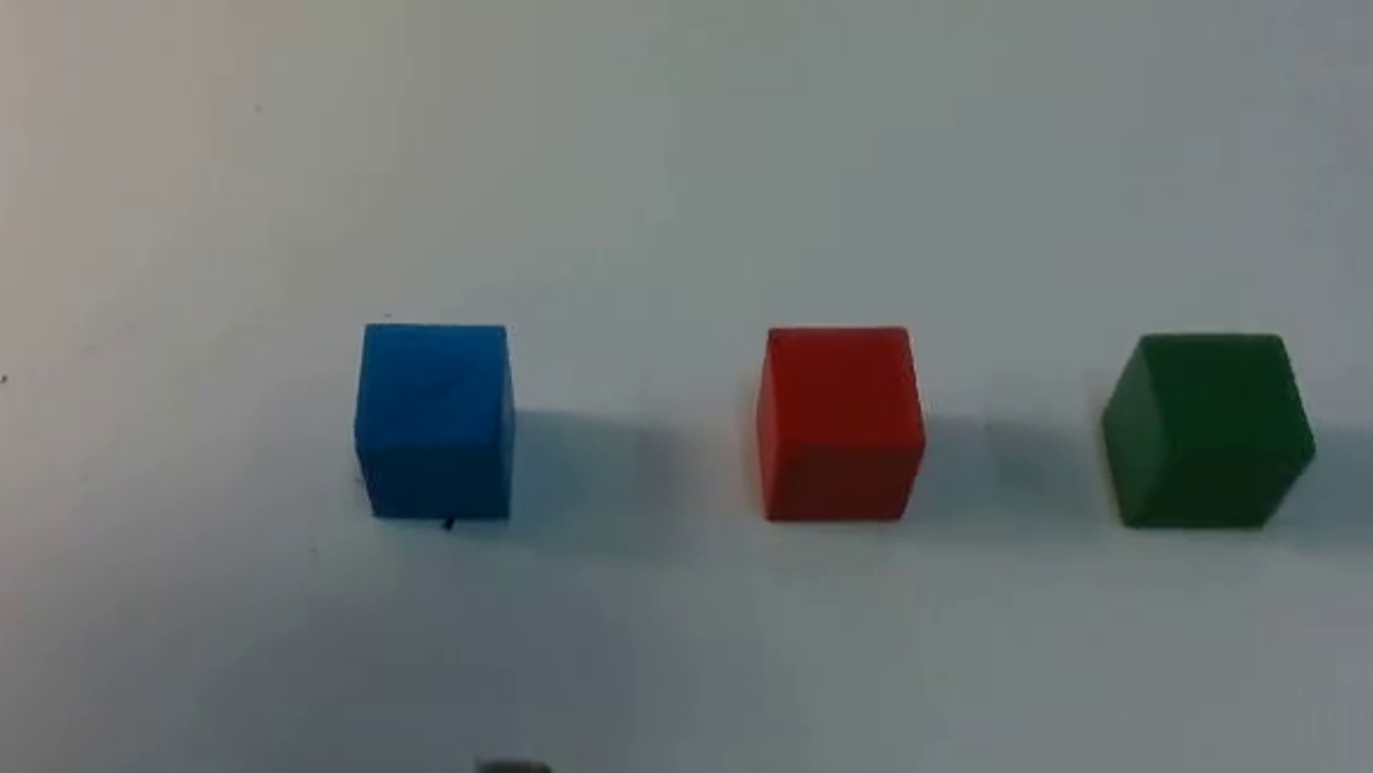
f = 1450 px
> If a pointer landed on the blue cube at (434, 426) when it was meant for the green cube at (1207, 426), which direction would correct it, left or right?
Right
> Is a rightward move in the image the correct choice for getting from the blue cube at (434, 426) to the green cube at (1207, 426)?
Yes
